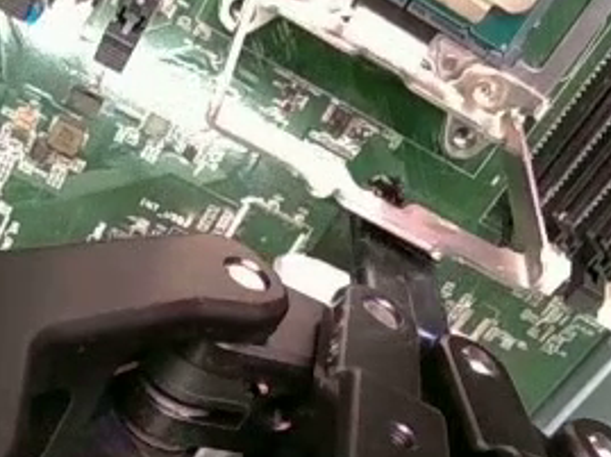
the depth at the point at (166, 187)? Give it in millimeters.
Around 211 millimeters

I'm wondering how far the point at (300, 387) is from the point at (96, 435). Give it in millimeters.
Around 27 millimeters

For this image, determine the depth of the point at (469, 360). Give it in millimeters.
Around 134 millimeters

